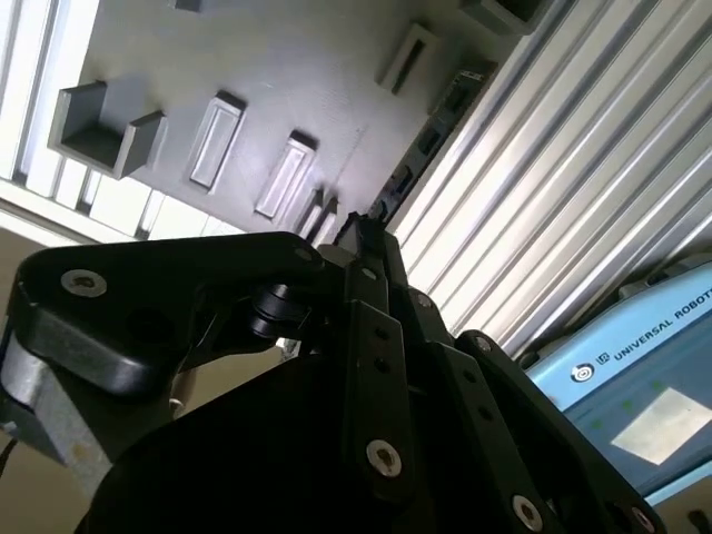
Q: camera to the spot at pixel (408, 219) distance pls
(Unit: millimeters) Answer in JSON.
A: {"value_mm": 303}
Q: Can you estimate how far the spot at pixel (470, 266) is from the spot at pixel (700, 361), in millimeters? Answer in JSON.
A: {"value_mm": 191}
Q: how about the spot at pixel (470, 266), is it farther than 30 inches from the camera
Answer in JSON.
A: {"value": false}
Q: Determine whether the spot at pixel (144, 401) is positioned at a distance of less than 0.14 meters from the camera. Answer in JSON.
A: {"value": true}
